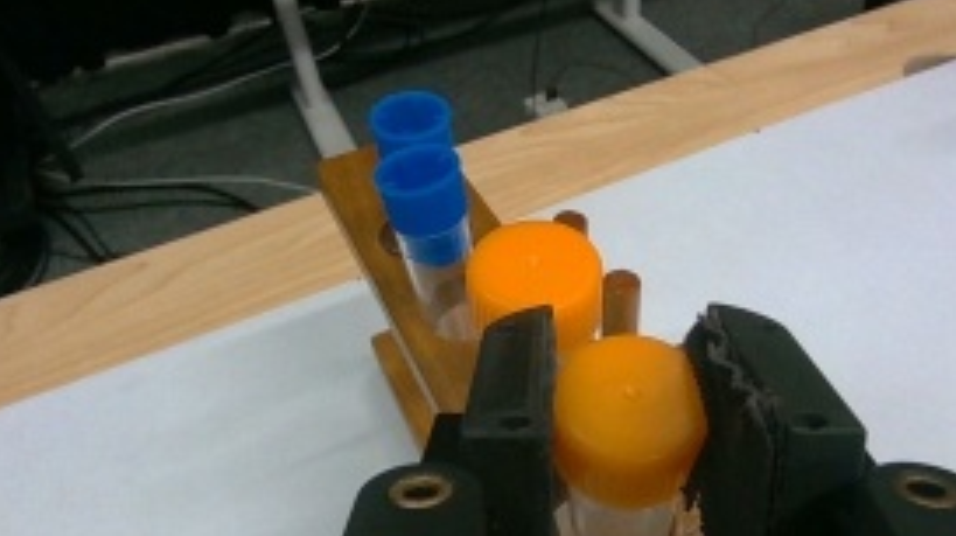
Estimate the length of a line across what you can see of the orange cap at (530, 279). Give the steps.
Physical size ≈ 1.7 cm
Opposite edges: (471, 262), (599, 299)
Apparent size = √((599 − 471)² + (299 − 262)²) = 133 px
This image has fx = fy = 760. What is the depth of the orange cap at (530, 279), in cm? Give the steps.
Depth = focal length × physical size / apparent size = 760 × 1.7 / 133 = 9.7 cm
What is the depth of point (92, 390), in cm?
27.7
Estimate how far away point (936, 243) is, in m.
0.304
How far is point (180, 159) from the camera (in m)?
1.532
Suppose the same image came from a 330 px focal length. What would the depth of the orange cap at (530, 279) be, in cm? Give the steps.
Depth = focal length × physical size / apparent size = 330 × 1.7 / 133 = 4.2 cm
